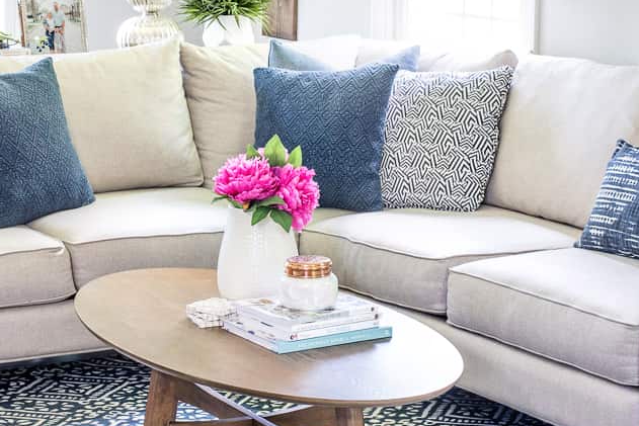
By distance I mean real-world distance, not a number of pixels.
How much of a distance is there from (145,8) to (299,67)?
3.62ft

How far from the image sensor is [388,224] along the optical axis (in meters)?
4.10

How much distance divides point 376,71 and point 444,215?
1.67 feet

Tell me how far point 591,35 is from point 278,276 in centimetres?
193

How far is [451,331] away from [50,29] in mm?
2216

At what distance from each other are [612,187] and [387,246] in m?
0.64

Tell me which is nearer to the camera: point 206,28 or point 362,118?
point 362,118

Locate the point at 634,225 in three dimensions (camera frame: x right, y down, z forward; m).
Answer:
(0.82, 0.03, 3.64)

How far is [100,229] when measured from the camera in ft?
13.1

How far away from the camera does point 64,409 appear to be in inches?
153

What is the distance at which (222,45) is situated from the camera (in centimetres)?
580

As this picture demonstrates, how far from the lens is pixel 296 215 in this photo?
10.5ft

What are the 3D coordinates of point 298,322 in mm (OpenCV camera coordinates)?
(-46, 235, 2977)

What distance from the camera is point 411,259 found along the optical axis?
3.82 meters

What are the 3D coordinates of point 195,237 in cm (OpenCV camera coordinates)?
(-37, 7, 410)

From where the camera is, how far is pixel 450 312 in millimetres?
3746

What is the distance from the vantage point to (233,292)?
10.7 feet

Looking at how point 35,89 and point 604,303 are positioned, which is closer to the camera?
point 604,303

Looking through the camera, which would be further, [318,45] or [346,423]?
[318,45]

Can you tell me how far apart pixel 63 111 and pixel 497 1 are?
1761 millimetres

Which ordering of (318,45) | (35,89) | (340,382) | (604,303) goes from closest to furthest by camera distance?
(340,382) < (604,303) < (35,89) < (318,45)

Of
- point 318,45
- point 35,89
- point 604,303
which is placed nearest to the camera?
point 604,303

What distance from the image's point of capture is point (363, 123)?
4305mm
